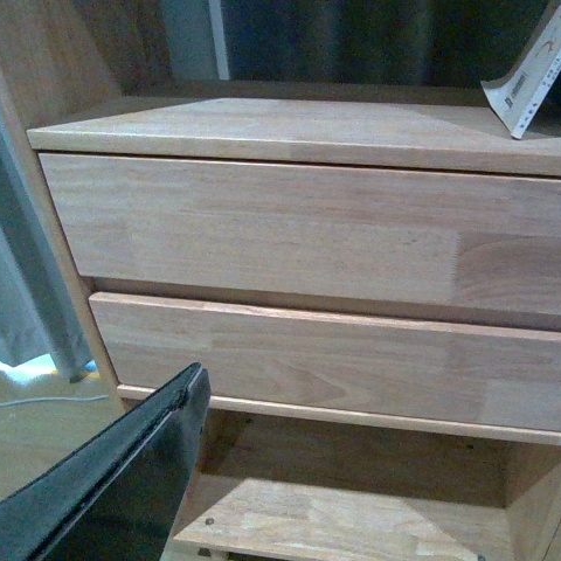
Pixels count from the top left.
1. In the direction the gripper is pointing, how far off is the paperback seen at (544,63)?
roughly 13.7 inches
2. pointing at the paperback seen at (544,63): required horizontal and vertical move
right by 6.0 inches and up by 1.5 inches
